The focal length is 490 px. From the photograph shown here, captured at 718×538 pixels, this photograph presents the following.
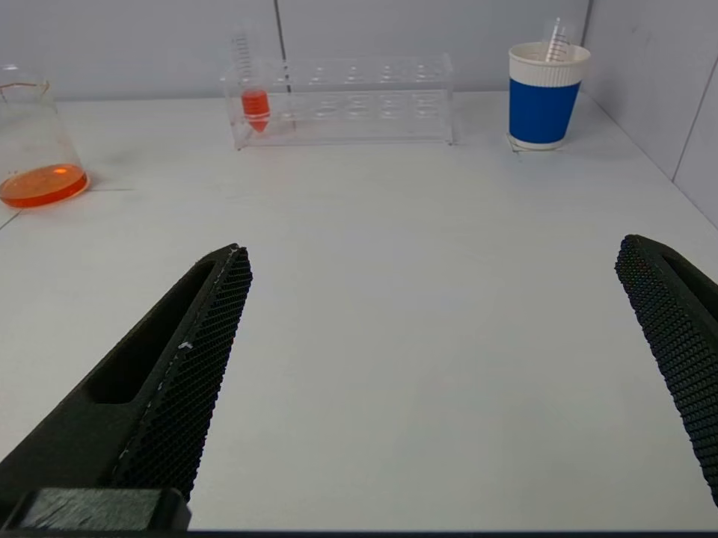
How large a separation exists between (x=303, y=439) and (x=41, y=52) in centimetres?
69.5

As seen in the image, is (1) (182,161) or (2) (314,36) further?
(2) (314,36)

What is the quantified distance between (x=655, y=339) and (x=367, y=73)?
635 millimetres

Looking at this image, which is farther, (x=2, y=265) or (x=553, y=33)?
(x=553, y=33)

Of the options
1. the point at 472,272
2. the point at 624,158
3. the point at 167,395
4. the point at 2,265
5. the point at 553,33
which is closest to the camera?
the point at 167,395

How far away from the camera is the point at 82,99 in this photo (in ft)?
2.35

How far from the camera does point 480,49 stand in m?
0.64

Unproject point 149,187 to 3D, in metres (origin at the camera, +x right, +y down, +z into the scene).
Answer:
(-0.198, -0.077, 0.480)

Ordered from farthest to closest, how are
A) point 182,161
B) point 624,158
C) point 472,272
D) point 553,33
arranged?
point 553,33
point 182,161
point 624,158
point 472,272

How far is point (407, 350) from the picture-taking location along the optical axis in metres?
0.29

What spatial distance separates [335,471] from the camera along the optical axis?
0.23 m

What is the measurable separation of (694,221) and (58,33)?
2.531ft

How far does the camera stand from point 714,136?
36.9 centimetres

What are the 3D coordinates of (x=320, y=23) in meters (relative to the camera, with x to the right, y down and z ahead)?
(-0.048, -0.316, 0.634)

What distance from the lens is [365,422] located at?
0.25 m

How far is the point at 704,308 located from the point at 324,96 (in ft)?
2.01

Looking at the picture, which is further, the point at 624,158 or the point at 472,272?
the point at 624,158

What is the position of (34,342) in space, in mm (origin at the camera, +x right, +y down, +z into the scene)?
(-203, 46, 319)

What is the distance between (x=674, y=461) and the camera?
0.22m

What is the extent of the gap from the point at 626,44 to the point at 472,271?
37.0 centimetres

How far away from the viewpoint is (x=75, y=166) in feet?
1.57

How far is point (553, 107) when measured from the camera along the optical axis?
1.513ft

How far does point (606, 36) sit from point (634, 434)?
1.689 ft
